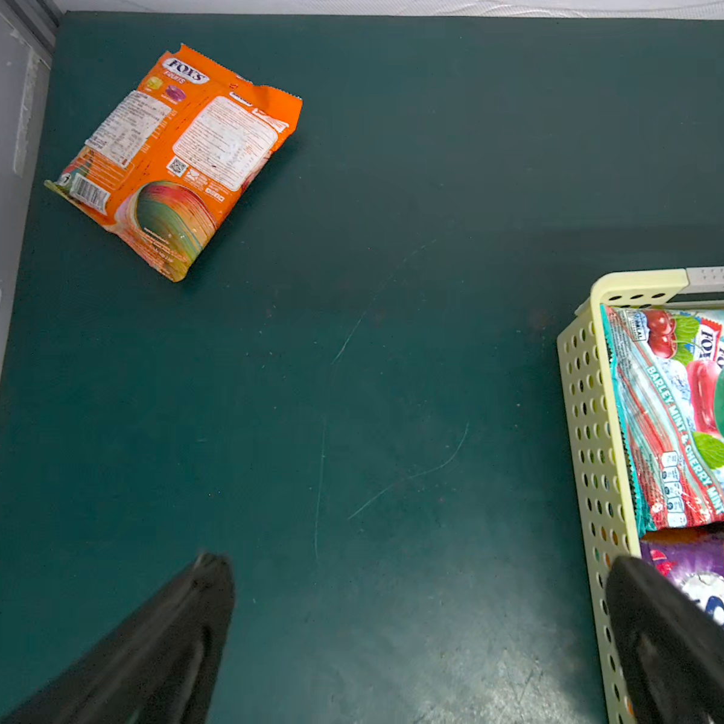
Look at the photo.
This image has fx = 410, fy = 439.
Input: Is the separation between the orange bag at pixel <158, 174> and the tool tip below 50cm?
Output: yes
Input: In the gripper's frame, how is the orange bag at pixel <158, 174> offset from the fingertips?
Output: left 20.4cm, up 6.0cm, forward 27.8cm
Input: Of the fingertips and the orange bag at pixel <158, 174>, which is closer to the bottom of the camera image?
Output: the fingertips
